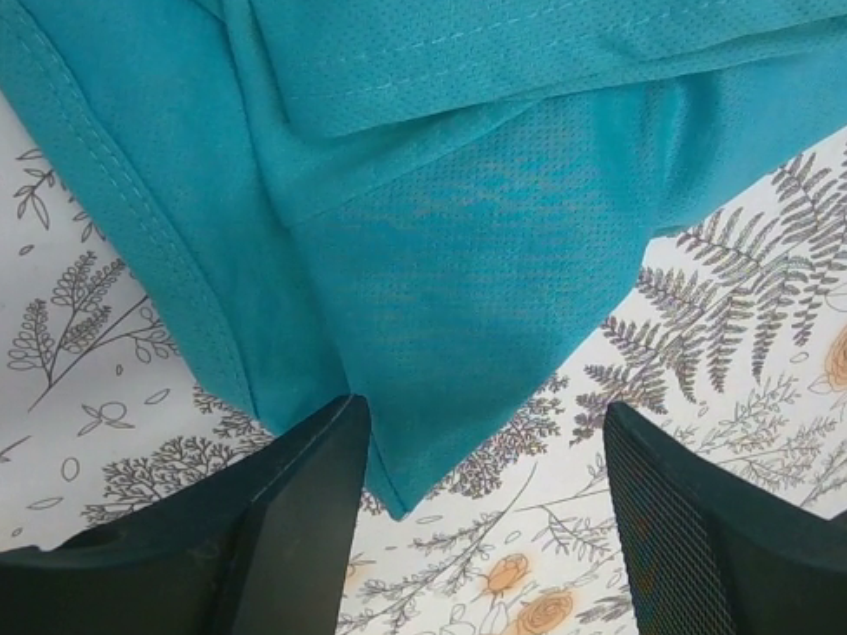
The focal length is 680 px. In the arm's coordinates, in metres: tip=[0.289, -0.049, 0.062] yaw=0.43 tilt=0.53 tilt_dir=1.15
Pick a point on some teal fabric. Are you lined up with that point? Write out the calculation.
Teal fabric: pixel (386, 146)
Spot straight below the gripper: (467, 394)
Gap right in the picture: about -0.009 m
Gap up in the picture: about 0.053 m
Picture right, in the arm's axes = (cos(yaw), sin(yaw)) = (cos(0.43), sin(0.43)) = (0.909, 0.417)
Picture up, in the arm's axes = (-sin(yaw), cos(yaw)) = (-0.417, 0.909)
Move = gap right * picture right + gap up * picture up = -0.009 * (0.909, 0.417) + 0.053 * (-0.417, 0.909) = (-0.030, 0.044) m
New position = tip + move = (0.289, -0.049) + (-0.030, 0.044) = (0.259, -0.005) m
Distance to move = sqrt((-0.030)^2 + 0.044^2) = 0.053 m
Lined up (within 0.02 m)? 0.053 >= 0.02, so no
